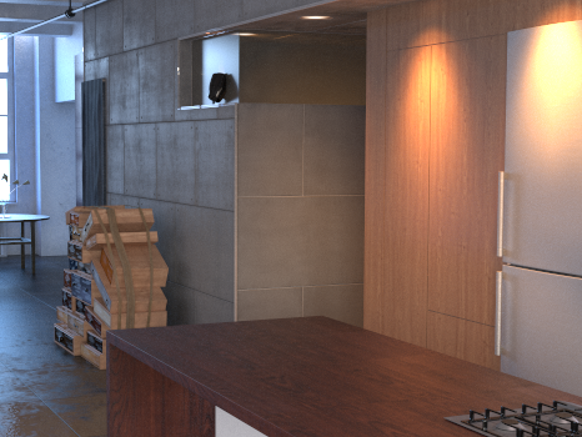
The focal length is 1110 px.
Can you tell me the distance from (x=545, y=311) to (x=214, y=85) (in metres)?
3.85

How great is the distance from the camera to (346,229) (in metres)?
8.68

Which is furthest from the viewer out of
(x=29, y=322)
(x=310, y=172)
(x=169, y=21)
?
(x=29, y=322)

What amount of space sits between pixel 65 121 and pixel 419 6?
475 inches

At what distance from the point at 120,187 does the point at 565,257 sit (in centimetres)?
629

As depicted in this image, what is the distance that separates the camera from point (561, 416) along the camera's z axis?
3.49m

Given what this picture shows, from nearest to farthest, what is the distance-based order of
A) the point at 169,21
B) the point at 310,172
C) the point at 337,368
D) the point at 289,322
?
1. the point at 337,368
2. the point at 289,322
3. the point at 310,172
4. the point at 169,21

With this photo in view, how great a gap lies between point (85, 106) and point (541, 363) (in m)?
7.47

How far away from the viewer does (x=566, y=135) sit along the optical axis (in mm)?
5480

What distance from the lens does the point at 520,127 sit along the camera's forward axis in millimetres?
5836

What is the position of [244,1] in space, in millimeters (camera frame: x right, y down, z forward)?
(-342, -1566, 8021)

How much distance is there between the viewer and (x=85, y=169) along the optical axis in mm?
12047

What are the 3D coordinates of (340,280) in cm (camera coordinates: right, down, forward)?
(39, 49, 869)

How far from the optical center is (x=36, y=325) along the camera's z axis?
36.5 feet

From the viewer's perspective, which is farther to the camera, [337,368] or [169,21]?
[169,21]

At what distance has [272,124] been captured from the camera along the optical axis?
8.36 meters

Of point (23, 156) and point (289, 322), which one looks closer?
point (289, 322)

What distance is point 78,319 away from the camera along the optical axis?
31.5ft

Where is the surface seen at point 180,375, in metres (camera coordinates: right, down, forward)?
(-0.43, 0.60, 4.25)

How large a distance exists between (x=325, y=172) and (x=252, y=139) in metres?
0.66

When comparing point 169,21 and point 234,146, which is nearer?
point 234,146

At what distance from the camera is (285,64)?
8589 millimetres

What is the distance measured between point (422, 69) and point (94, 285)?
3768 millimetres
